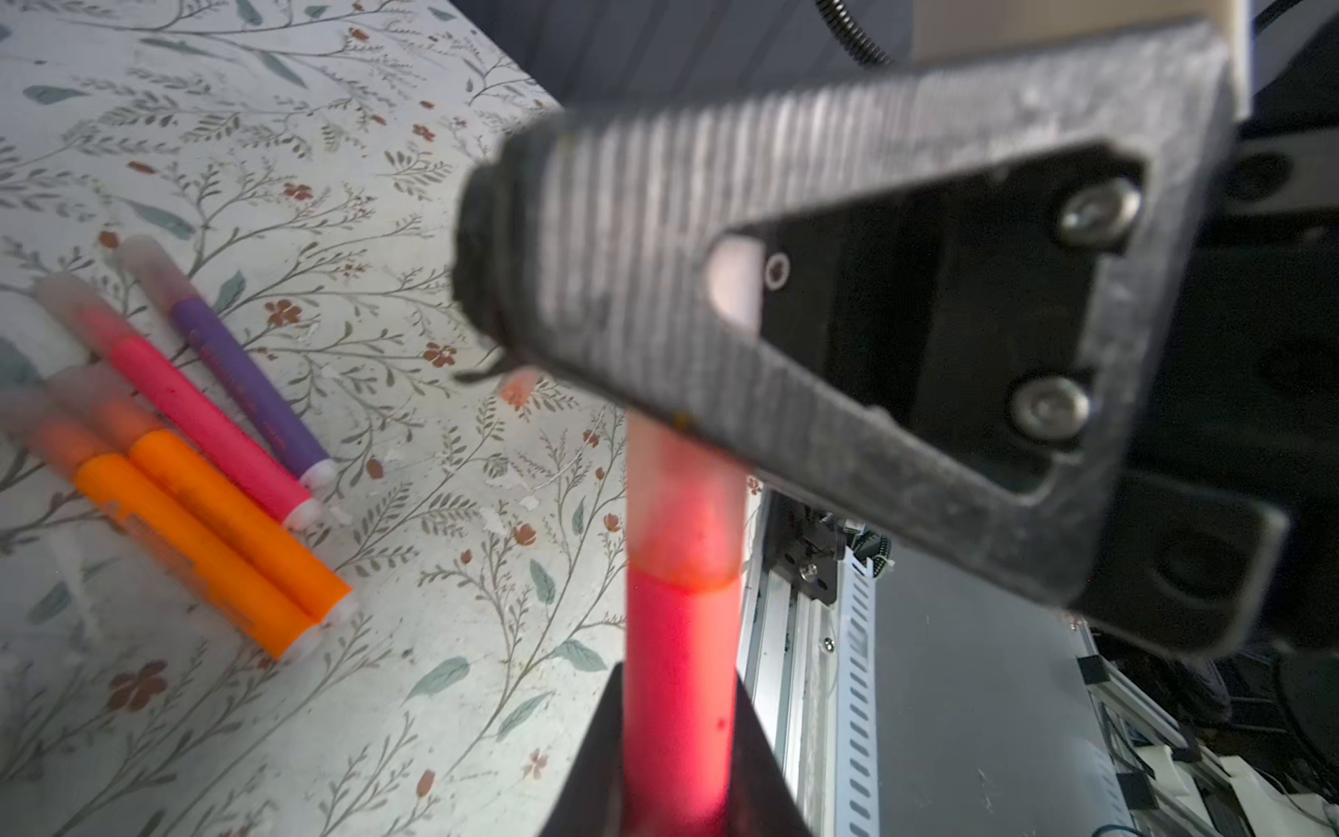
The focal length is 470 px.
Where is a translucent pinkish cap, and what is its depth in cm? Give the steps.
Location: (141, 254)
Endpoints: (128, 238), (178, 301)
Span in pixels = sqrt((178 - 128)^2 + (301 - 238)^2) = 80 px
Physical span: about 3.8 cm
Depth = focal length * physical span / span in pixels = 470 * 3.8 / 80 = 22.3 cm
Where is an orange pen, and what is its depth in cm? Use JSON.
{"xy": [192, 559], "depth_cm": 17.0}
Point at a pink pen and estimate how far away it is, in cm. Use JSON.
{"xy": [146, 373], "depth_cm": 18.8}
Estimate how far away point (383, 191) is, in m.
0.322
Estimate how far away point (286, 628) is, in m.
0.175
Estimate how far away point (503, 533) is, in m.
0.253
